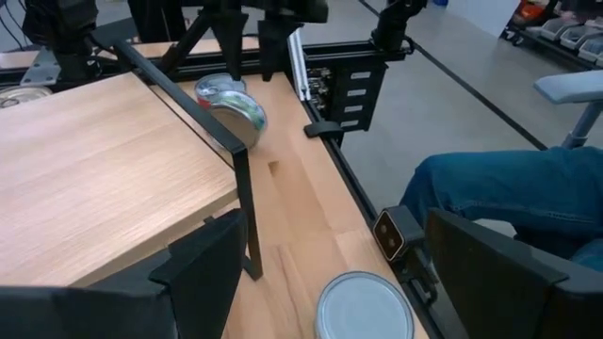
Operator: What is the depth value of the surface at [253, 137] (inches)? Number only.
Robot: 16.5
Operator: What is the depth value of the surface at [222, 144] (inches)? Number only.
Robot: 7.5
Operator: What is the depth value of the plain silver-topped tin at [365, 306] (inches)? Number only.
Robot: 10.8
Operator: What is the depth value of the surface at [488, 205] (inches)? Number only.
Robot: 19.0
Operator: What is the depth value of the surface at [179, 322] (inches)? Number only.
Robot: 2.5
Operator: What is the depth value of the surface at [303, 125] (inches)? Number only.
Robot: 19.8
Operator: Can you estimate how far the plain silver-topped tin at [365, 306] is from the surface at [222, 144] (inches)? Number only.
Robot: 7.6
